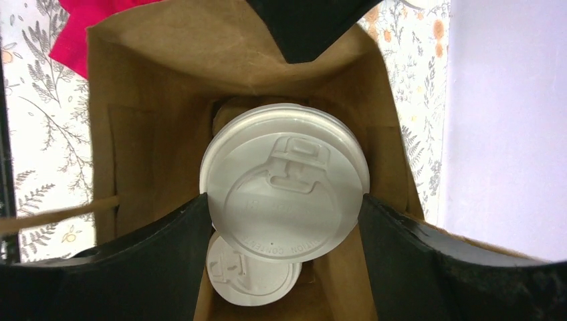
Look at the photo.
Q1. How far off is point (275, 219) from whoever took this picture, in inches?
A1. about 5.7 inches

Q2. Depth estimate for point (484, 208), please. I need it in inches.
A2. about 23.2 inches

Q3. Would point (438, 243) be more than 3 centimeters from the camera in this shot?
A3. yes

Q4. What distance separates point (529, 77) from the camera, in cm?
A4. about 51.3 centimeters

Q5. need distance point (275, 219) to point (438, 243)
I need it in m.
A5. about 0.079 meters

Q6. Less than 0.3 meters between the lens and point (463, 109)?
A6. no

